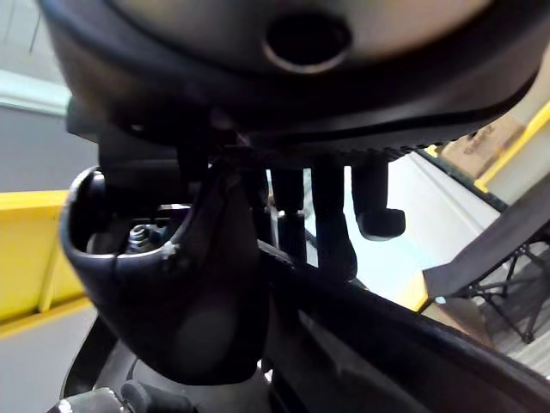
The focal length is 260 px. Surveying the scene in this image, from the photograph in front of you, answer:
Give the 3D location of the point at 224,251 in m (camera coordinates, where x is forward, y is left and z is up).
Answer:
(0.064, 0.014, -0.010)

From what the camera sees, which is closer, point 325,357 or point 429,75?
point 429,75

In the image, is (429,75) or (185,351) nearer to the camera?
(429,75)

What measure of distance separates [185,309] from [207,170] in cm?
3.3

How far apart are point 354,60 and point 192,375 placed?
0.273ft

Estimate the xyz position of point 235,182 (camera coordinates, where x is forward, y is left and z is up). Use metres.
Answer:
(0.068, 0.012, 0.008)

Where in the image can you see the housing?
(412, 344)

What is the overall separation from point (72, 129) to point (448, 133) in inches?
3.47

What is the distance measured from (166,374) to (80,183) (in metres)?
0.055

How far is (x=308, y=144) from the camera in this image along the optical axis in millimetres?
63

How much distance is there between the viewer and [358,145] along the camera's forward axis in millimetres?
66

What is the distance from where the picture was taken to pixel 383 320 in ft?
0.194

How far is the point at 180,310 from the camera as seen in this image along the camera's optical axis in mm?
61

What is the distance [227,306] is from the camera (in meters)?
0.067

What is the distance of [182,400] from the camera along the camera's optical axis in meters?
0.092

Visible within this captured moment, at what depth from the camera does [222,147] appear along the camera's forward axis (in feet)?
0.205

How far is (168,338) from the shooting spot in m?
0.064

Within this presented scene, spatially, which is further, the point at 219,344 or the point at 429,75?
the point at 219,344
